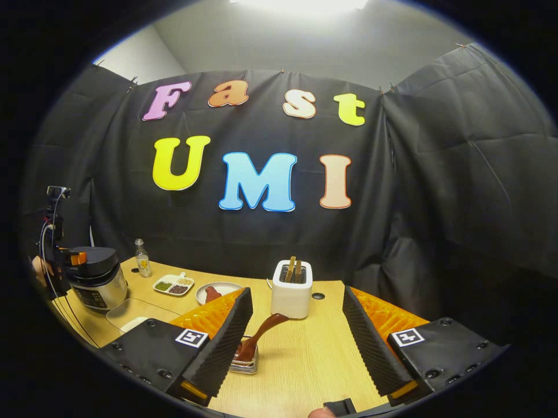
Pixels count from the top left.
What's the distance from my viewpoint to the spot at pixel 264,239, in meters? 0.872 meters
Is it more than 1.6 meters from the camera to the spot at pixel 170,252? No
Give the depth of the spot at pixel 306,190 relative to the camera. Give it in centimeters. 86.8 centimeters
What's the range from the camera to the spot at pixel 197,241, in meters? 0.859 meters
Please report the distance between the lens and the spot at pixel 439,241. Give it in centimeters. 54.2 centimeters
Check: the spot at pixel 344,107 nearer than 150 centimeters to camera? Yes
